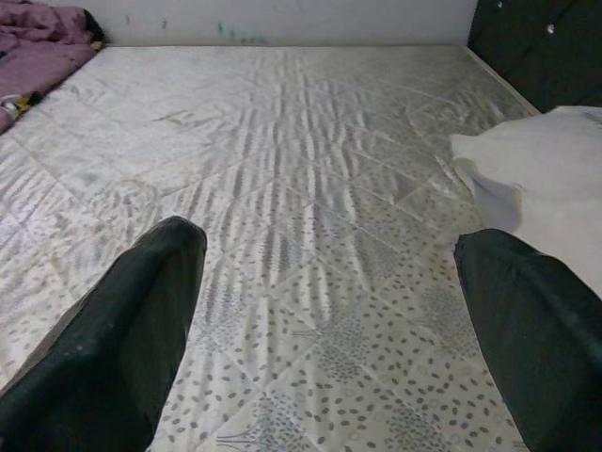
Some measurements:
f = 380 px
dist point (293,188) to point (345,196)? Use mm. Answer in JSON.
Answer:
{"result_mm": 97}
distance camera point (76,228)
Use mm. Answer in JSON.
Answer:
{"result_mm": 623}
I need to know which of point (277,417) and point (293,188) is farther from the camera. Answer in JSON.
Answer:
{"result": "point (293,188)"}
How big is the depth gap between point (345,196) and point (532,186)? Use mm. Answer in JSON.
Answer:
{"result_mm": 170}
